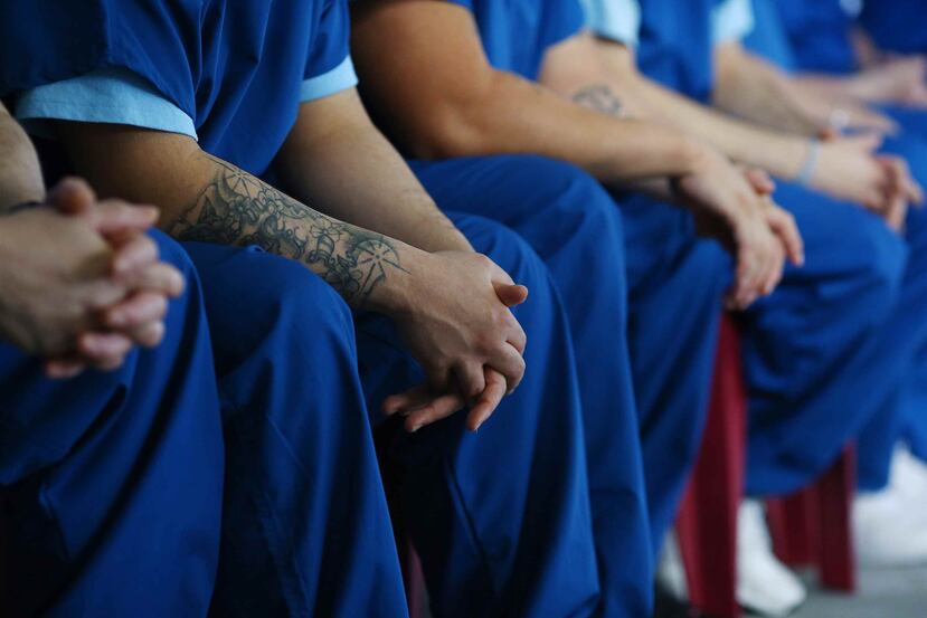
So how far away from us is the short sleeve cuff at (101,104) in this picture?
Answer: Approximately 168.4 cm.
